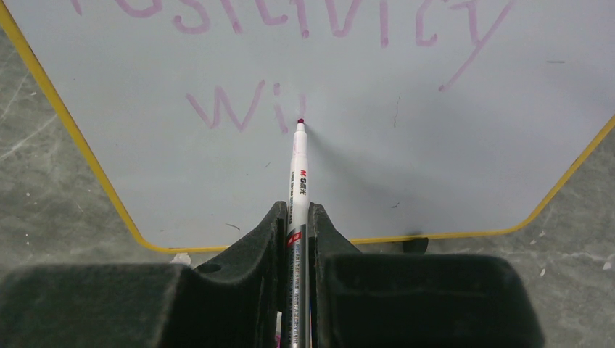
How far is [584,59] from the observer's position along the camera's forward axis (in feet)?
0.545

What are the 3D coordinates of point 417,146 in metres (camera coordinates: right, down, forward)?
(0.069, -0.017, 0.207)

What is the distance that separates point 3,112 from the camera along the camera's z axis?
299 mm

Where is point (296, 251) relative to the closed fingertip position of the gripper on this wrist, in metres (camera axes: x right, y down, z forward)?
(0.000, 0.011, -0.031)

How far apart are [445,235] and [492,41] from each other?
0.182m

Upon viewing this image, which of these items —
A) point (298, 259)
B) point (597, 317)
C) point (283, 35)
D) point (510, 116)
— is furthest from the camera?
point (597, 317)

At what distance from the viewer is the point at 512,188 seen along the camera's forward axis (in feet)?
0.795

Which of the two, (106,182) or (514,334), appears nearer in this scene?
(514,334)

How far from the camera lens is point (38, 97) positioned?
30.5 cm

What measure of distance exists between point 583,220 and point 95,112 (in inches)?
17.88

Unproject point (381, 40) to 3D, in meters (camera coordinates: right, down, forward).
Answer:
(0.034, -0.066, 0.155)

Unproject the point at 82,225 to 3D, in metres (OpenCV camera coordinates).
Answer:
(-0.214, 0.048, 0.288)

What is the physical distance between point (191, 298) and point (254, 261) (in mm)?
39

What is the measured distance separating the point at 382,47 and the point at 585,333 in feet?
1.200

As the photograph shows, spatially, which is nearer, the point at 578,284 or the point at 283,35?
the point at 283,35

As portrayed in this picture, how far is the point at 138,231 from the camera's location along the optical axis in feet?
0.820

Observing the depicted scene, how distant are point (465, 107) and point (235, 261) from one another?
0.164 meters

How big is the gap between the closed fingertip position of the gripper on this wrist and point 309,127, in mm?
62

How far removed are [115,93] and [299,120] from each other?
0.100m

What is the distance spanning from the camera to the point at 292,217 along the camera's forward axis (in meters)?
0.134

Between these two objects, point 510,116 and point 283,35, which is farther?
point 510,116

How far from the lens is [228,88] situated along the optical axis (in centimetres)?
16.9

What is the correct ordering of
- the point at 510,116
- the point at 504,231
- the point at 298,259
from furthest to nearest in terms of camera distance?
the point at 504,231 → the point at 510,116 → the point at 298,259

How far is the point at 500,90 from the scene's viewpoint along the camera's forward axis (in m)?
0.179

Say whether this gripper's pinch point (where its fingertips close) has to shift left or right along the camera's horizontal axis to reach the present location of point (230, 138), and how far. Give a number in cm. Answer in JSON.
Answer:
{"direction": "left", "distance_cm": 4.5}

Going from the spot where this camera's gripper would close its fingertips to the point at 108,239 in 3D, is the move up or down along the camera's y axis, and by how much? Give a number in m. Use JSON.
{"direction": "down", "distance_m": 0.043}

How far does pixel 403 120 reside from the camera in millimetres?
191
